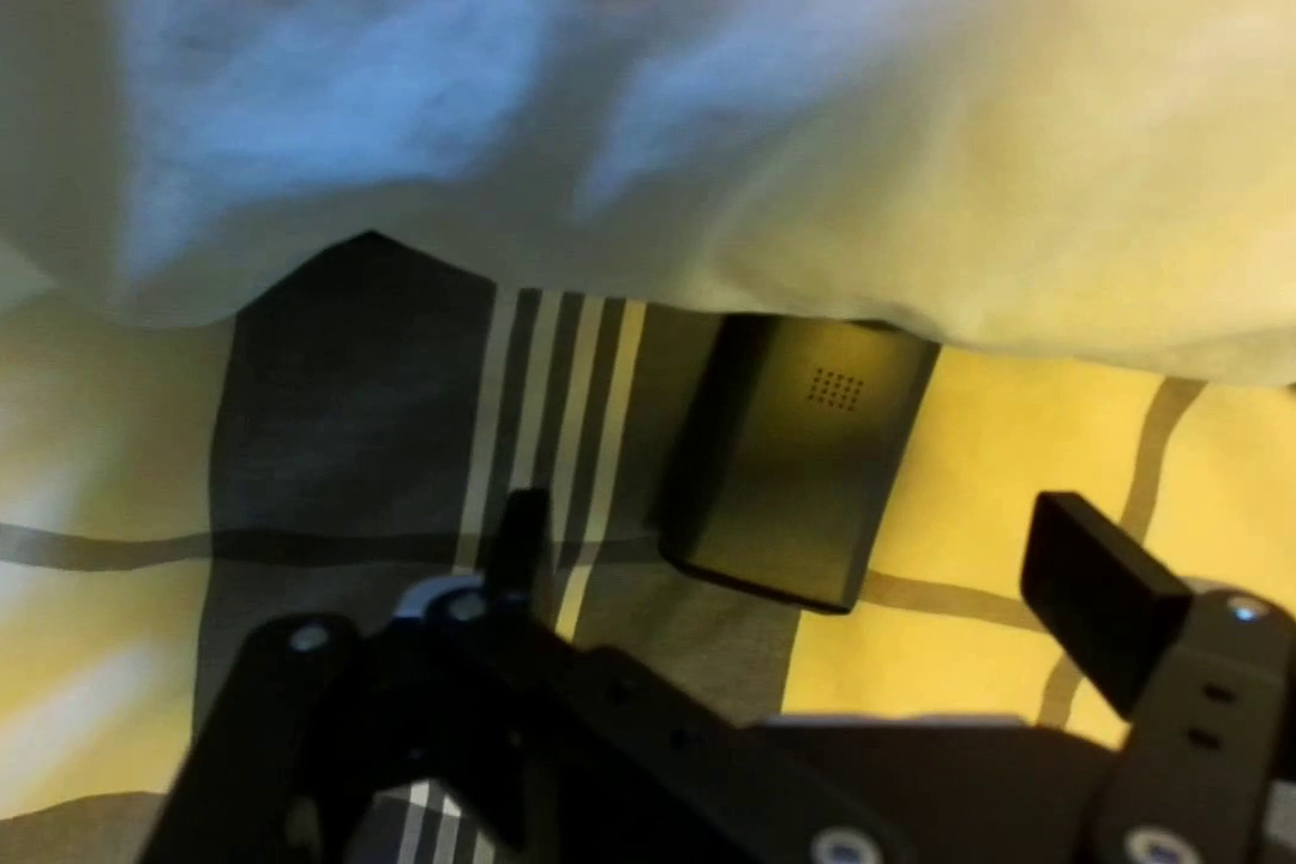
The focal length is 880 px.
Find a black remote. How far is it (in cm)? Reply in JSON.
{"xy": [805, 480], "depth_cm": 20.8}
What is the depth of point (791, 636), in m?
0.23
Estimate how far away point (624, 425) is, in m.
0.22
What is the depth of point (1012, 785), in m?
0.09
